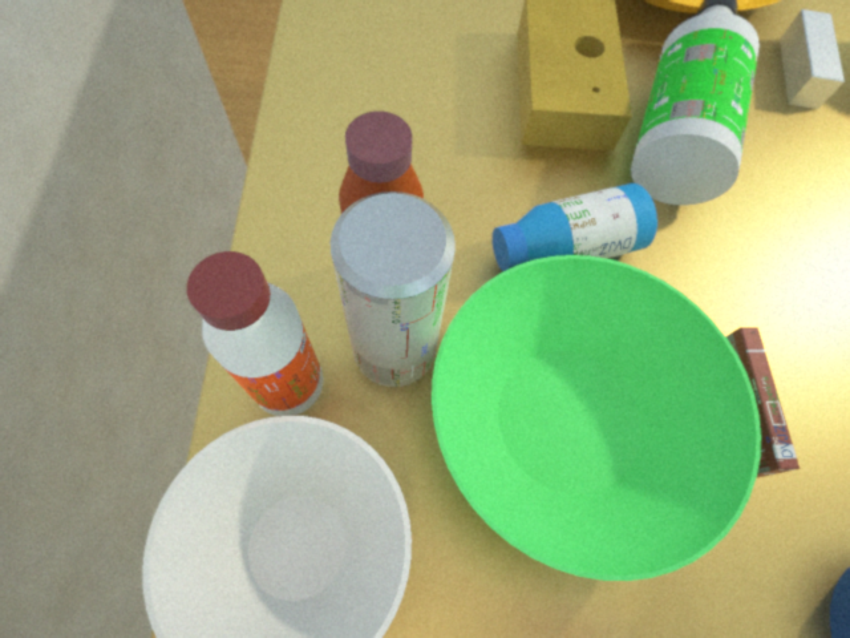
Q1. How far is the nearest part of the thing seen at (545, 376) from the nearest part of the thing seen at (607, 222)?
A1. 1.6 centimetres.

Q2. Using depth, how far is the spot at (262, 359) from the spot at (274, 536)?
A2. 11.4 centimetres.

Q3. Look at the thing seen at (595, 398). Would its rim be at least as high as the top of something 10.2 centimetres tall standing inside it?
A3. Nope.

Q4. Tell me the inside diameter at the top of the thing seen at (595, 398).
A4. 17.1 centimetres.

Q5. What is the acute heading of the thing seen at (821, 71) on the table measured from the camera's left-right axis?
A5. 80°.

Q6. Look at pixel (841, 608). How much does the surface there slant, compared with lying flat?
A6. 90°.

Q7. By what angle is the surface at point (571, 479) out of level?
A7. 0°.

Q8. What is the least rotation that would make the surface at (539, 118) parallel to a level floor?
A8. 90°.

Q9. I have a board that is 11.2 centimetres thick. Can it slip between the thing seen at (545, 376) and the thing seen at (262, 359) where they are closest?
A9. Nope.

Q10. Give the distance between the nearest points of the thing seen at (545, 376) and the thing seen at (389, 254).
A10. 0.3 centimetres.

